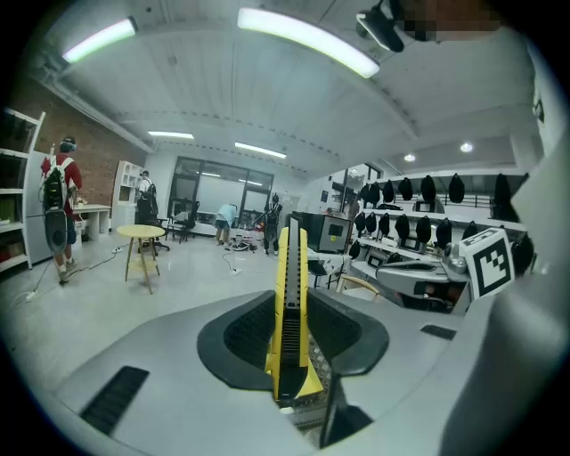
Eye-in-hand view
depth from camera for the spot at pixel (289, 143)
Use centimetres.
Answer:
268.1
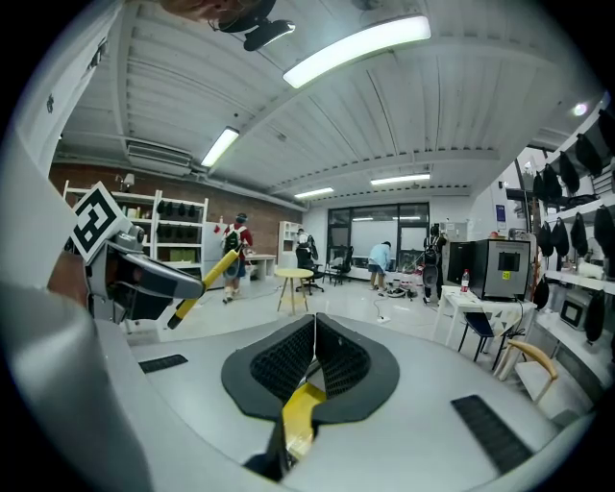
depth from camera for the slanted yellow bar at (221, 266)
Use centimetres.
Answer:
17.5
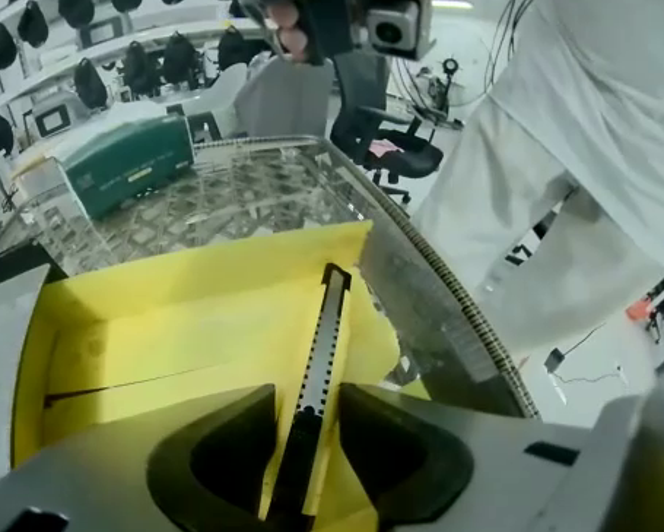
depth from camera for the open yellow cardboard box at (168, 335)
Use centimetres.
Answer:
11.0
